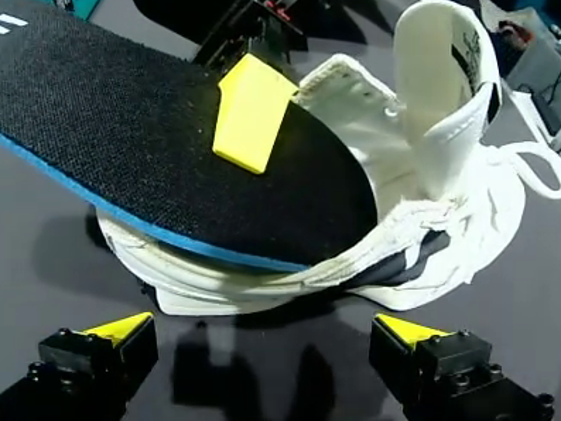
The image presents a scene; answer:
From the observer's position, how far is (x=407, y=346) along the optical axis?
0.277 ft

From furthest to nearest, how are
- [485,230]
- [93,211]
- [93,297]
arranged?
[93,211] > [93,297] > [485,230]

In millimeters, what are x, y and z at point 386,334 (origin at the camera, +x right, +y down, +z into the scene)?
(39, 45, 99)

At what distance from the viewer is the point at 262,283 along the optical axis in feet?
0.385

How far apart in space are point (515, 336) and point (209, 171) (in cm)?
27.1

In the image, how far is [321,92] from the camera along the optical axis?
4.66 inches

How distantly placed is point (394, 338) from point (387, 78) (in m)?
0.289

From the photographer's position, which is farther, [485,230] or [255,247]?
[485,230]

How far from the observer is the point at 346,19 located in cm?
34.8

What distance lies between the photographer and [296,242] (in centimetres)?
10.8

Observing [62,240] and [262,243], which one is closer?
[262,243]

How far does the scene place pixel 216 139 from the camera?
9.8 cm

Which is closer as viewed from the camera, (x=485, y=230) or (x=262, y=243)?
(x=262, y=243)

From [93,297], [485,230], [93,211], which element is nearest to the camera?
[485,230]

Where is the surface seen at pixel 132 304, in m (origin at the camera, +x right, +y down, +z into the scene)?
(-0.100, 0.064, 0.178)

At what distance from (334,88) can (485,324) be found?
8.41 inches

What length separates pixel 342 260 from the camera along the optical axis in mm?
105

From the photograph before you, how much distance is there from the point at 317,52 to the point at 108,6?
1.226 ft

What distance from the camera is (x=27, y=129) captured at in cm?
5.7

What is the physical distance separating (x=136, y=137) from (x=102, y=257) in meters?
0.151

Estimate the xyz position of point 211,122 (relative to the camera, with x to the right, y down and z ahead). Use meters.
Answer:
(-0.024, -0.031, 0.099)

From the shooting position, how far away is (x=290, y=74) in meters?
0.114

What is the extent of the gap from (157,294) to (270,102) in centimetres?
13.3
